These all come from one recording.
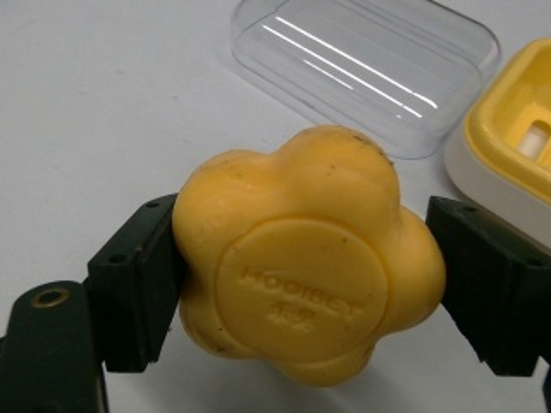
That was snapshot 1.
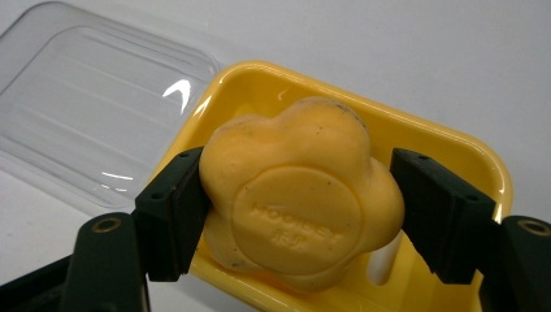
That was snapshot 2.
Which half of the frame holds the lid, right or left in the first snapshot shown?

right

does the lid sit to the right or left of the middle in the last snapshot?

left

